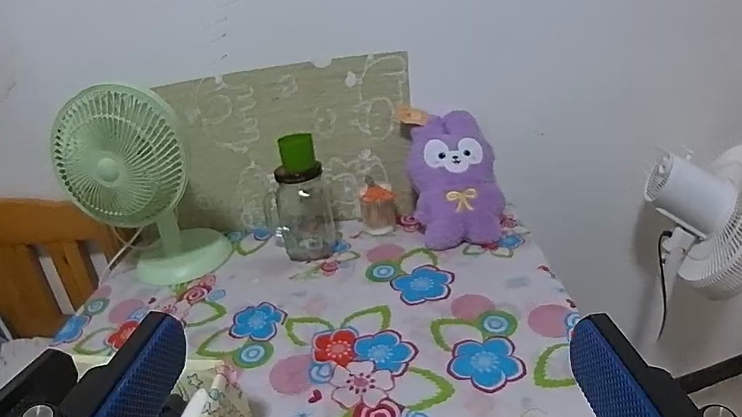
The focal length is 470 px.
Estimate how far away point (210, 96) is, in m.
0.768
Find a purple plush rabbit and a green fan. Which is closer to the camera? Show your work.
Purple plush rabbit: at (449, 166), depth ≈ 70.1 cm
Green fan: at (116, 145), depth ≈ 55.4 cm
Comparison: 55.4 < 70.1
Answer: green fan
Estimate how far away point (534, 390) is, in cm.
40.2
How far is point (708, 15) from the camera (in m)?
0.706
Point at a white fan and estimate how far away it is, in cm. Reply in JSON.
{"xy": [731, 210], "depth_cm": 62.2}
